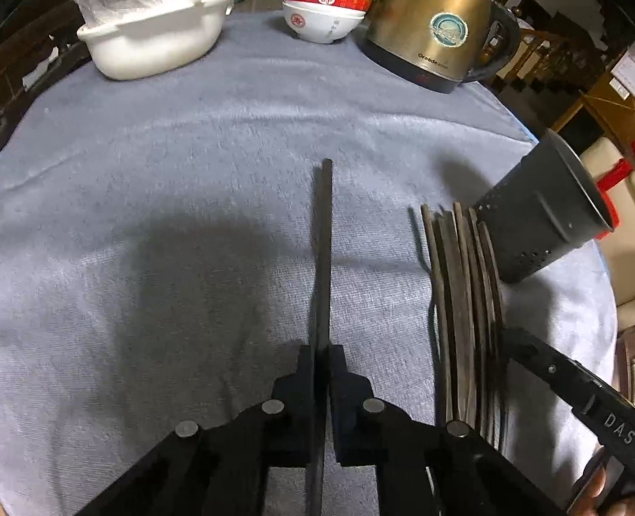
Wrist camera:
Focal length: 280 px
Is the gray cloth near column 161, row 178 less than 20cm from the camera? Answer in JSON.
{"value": true}
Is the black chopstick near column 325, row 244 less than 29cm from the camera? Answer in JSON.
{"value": true}
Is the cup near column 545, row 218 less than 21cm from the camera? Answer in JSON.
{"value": true}
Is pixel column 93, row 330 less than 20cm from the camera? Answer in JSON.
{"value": true}
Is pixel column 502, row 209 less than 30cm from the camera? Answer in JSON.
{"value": true}
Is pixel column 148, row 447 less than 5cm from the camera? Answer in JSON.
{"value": false}
